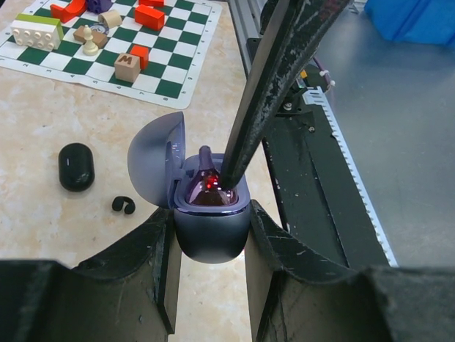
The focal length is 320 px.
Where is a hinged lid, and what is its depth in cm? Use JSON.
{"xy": [152, 162], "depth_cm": 10.5}
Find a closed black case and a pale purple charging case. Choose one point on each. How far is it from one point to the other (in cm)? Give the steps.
Closed black case: at (75, 166), depth ~ 37.2 cm
Pale purple charging case: at (211, 243), depth ~ 10.4 cm
Offset in the image plane ~ 16.2 cm
Depth offset = 37.2 - 10.4 = 26.8 cm
Straight-line distance = sqrt(offset in the image plane**2 + depth offset**2) = sqrt(16.2**2 + 26.8**2) = 31.3 cm
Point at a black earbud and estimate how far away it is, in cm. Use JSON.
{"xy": [119, 203], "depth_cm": 37.0}
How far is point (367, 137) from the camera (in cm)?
50.2
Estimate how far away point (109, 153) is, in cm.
41.7
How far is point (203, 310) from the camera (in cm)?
32.3
